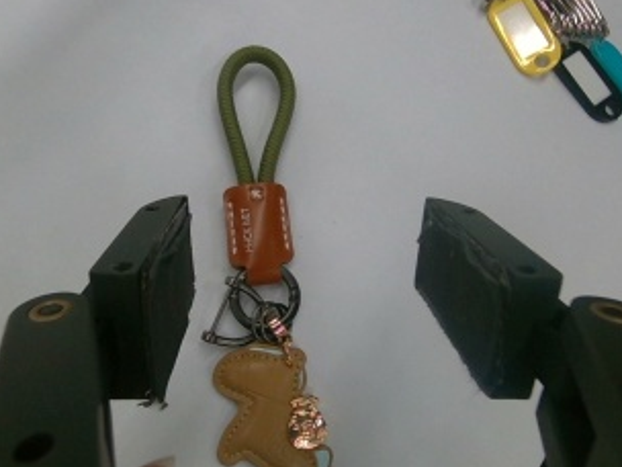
Of pixel (129,25) and pixel (620,312), the more remote from the camera is pixel (129,25).
The distance from the camera to pixel (361,232) is 8 in.
Pixel (575,412) has a depth from the camera of 3 in.
The real-world distance between pixel (273,91) and pixel (211,91) is approximately 1 in.
